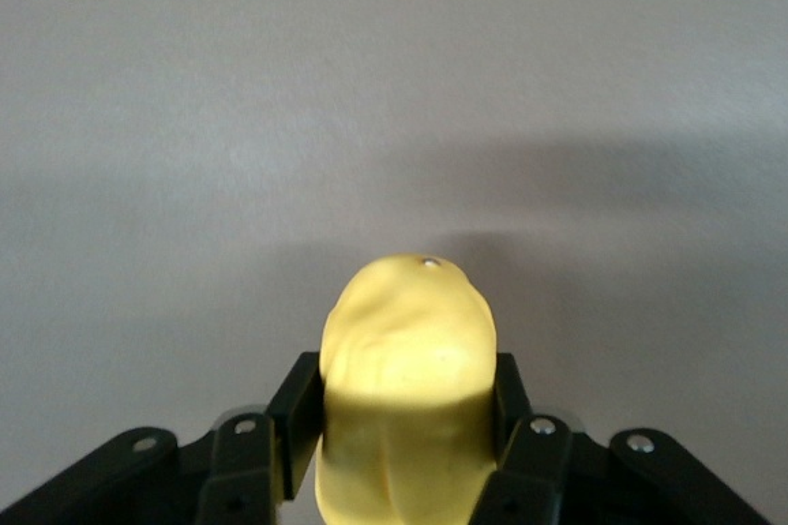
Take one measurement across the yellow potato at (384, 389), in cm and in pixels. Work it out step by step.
Real span ~ 4.6 cm
Endpoints: (323, 389), (494, 389)
Span in the image = 494 - 323 = 171 px
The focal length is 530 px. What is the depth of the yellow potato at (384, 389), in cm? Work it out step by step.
Depth = focal length * real span / span in the image = 530 * 4.6 / 171 = 14.3 cm
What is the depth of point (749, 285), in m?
0.224
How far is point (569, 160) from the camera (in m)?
0.221
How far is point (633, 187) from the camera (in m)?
0.222
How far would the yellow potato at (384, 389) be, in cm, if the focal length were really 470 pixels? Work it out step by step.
Depth = focal length * real span / span in the image = 470 * 4.6 / 171 = 12.6 cm
